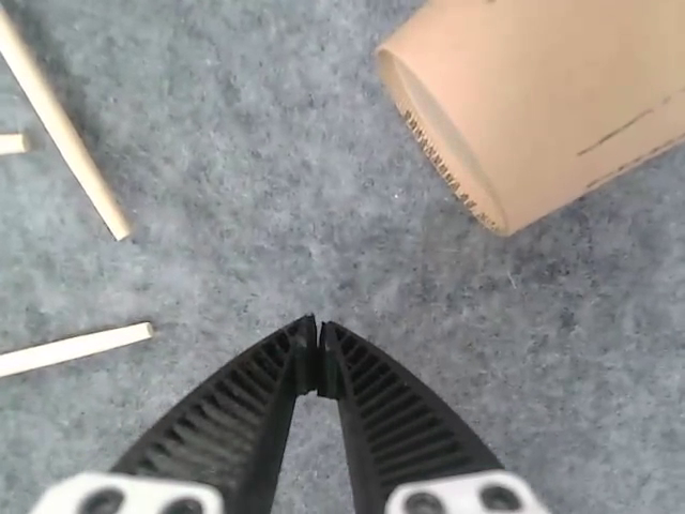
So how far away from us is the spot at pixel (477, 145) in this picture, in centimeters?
It's roughly 8.8 centimeters from the lens.

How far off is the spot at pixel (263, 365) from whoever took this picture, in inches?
Looks like 4.3 inches.

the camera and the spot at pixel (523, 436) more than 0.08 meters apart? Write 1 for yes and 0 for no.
1

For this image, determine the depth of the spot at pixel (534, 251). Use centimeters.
About 14.4 centimeters from the camera.

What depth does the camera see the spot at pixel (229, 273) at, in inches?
5.3 inches, roughly.

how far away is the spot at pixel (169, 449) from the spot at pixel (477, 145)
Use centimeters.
Somewhere around 7.6 centimeters.

